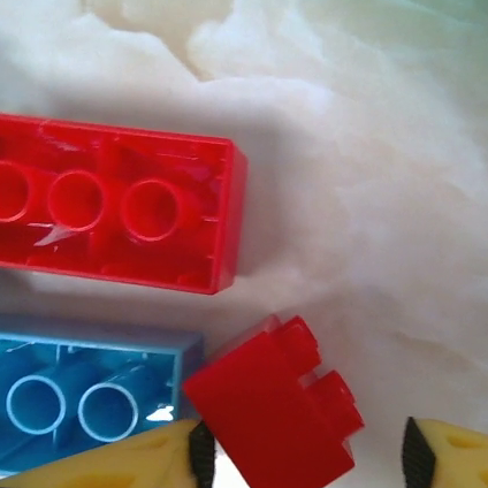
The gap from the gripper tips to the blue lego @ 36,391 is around 6 cm.
